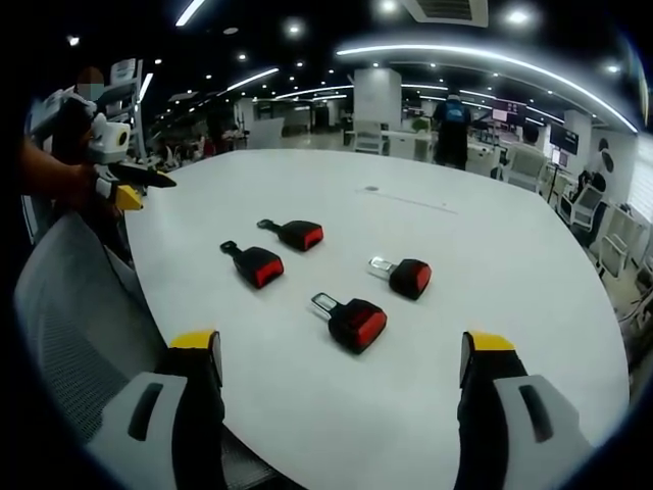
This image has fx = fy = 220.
Query: Which has more distance from the camera: point (x=299, y=128) or point (x=192, y=183)?
Result: point (x=299, y=128)
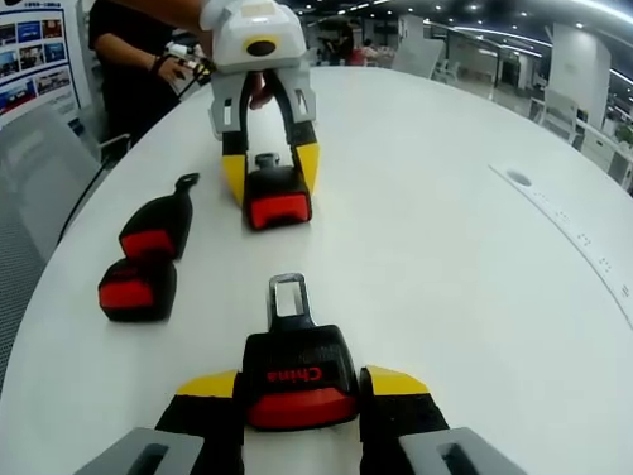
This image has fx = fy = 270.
Query: Which has more distance from the camera: point (x=411, y=335) or point (x=436, y=163)?
Result: point (x=436, y=163)
